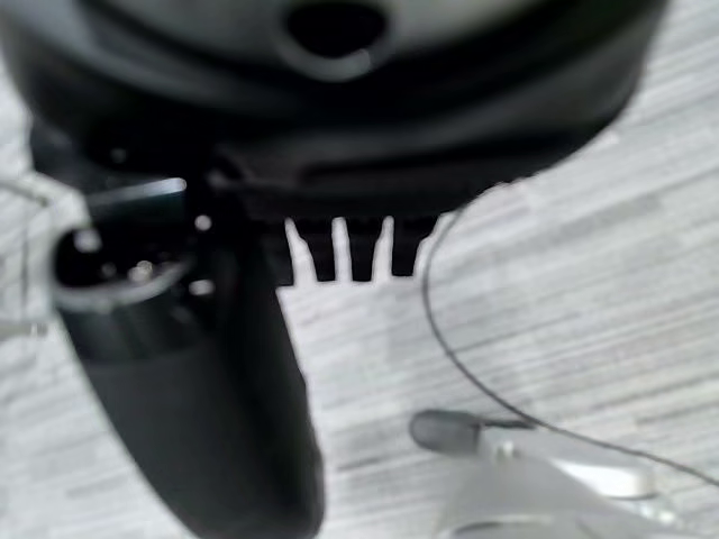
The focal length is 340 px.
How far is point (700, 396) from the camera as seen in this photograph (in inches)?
18.71

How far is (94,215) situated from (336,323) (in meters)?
0.606

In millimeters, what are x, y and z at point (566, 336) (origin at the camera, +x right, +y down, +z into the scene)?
(328, 86, 530)

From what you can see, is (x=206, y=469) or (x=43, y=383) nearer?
(x=206, y=469)

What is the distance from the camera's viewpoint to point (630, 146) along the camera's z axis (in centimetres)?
54.2

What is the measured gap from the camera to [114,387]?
0.060m

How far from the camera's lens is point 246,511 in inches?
2.89

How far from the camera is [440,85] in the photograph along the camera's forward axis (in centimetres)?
4.6

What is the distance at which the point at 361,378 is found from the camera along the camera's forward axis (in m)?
0.623

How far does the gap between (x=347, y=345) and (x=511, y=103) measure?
613 millimetres

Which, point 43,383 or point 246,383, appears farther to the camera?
point 43,383

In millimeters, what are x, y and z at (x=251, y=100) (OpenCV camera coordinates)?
(-14, -24, 46)

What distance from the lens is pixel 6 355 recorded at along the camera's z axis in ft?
2.714

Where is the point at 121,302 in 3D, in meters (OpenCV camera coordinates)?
(-0.037, 0.003, 0.054)

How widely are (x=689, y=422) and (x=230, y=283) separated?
0.678m

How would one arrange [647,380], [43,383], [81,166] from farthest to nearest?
[43,383], [647,380], [81,166]

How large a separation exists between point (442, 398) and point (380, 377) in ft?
0.366

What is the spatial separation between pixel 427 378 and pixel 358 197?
0.558m

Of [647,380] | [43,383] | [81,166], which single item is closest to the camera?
[81,166]

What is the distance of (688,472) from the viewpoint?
0.468 m

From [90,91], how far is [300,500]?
0.283ft

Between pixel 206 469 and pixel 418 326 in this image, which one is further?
pixel 418 326

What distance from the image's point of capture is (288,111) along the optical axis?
47 millimetres
